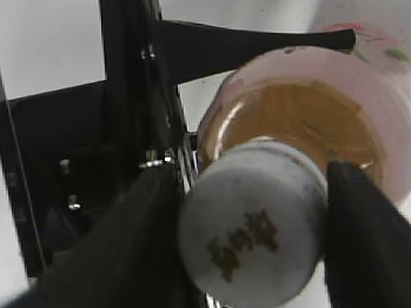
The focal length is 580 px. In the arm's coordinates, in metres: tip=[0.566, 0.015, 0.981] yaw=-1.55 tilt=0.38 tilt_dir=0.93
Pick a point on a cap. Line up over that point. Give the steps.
Cap: pixel (248, 232)
Spot straight below the gripper: (255, 207)
Error right in the image: about 0.004 m
Error up in the image: about 0.002 m
Image right, in the arm's axes = (cos(yaw), sin(yaw)) = (cos(-1.55), sin(-1.55)) = (0.021, -1.000)
Image up, in the arm's axes = (-sin(yaw), cos(yaw)) = (1.000, 0.021)
Move = error right * image right + error up * image up = 0.004 * (0.021, -1.000) + 0.002 * (1.000, 0.021) = (0.002, -0.004) m
Goal = tip + move = (0.566, 0.015) + (0.002, -0.004) = (0.568, 0.011) m
Distance to move = sqrt(0.002^2 + (-0.004)^2) = 0.004 m
Lined up before the move (within 0.02 m)? 0.004 < 0.02, so yes
